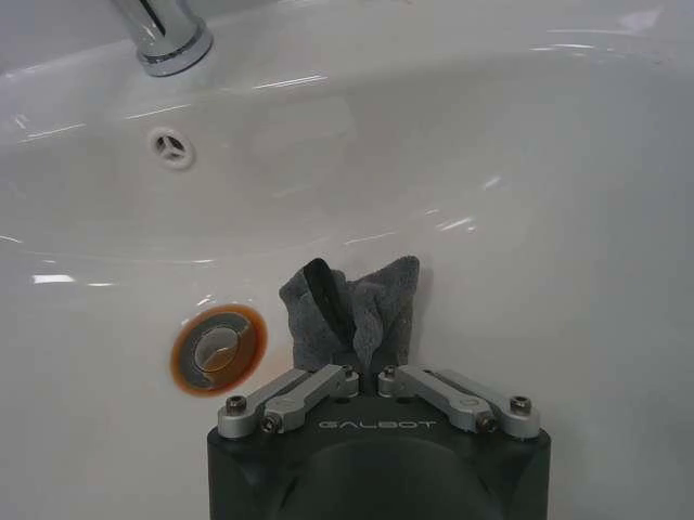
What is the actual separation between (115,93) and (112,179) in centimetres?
5.4

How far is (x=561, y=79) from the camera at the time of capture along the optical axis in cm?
19.2

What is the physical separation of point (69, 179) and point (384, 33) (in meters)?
0.223

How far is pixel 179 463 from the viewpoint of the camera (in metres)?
0.254

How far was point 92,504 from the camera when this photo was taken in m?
0.253

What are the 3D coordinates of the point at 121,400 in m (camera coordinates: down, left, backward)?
(0.095, 0.150, -0.287)

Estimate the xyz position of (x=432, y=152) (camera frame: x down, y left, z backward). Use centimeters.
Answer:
(-6.0, -4.9, -22.8)

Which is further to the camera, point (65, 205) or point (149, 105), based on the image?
point (65, 205)

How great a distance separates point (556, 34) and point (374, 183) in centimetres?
11.3

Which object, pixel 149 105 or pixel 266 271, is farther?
pixel 266 271

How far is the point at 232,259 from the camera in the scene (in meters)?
0.300

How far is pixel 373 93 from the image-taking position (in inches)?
8.47

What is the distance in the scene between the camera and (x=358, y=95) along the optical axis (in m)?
0.217

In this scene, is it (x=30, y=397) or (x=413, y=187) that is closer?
(x=413, y=187)

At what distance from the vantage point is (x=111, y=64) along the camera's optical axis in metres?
0.274

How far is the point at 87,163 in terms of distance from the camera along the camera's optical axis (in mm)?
271

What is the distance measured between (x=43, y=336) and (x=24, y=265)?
0.055m

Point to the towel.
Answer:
(352, 309)
